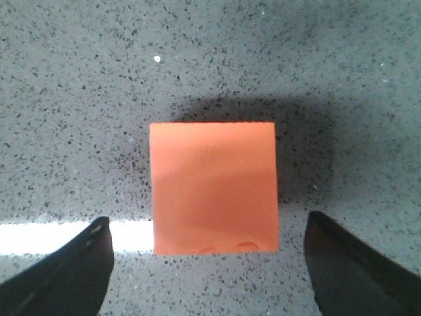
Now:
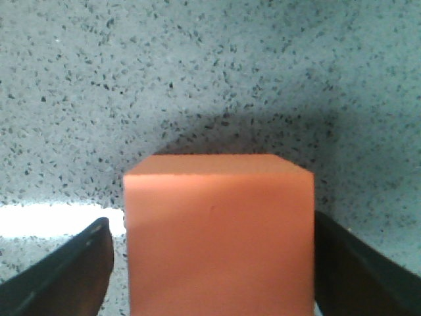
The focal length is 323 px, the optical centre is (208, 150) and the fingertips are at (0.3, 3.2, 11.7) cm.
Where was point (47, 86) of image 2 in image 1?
[87, 78]
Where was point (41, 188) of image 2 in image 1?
[80, 154]
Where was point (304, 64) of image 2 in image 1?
[277, 61]
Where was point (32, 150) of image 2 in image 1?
[74, 125]
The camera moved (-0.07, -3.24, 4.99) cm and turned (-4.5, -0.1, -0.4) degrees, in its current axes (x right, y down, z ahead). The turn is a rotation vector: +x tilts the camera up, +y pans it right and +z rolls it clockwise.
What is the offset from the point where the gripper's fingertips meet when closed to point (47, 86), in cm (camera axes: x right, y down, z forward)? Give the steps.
Same point in image 1: (87, 78)
Lens distortion: small
Corrected for the turn = (87, 78) rotated by (4.5, 0.1, 0.4) degrees = (86, 50)
Shift in x = 86 - 47 = 39 px
Pixels from centre = 86 - 208 = -122 px
Depth = (focal length * move right - pixels from centre * move ahead) / shift = (323 * (-0.07) - (-122) * 4.99) / 39 = (-22.61 - (-608.78)) / 39 = 586.17 / 39 = 15.0 cm
Right of the camera = (x - centre x) * depth / focal length = (47 - 208) * 15.0 / 323 = -7.5 cm
Down from the camera = (y - centre y) * depth / focal length = (86 - 150) * 15.0 / 323 = -3.0 cm
Offset = (right, down, depth) - fingertips = (-7.5, -3.0, 15.0) - (0.3, 3.2, 11.7) = (-7.8, -6.2, 3.3) cm
Would closing now pinch that exact spot? no
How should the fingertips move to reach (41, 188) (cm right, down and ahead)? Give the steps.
Same point in image 1: (80, 154)
Lens distortion: small
Corrected for the turn = (80, 154) rotated by (4.5, 0.1, 0.4) degrees = (80, 128)
Shift in y = 128 - 188 = -60 px
Pixels from centre = 128 - 150 = -22 px
Depth = (focal length * move down - pixels from centre * move ahead) / shift = (323 * (-3.24) - (-22) * 4.99) / (-60) = (-1046.52 - (-109.78)) / (-60) = -936.74 / (-60) = 15.6 cm
Right of the camera = (x - centre x) * depth / focal length = (41 - 208) * 15.6 / 323 = -8.1 cm
Down from the camera = (y - centre y) * depth / focal length = (188 - 150) * 15.6 / 323 = 1.8 cm
Offset = (right, down, depth) - fingertips = (-8.1, 1.8, 15.6) - (0.3, 3.2, 11.7) = (-8.4, -1.4, 3.9) cm
Would closing now pinch that exact spot? no
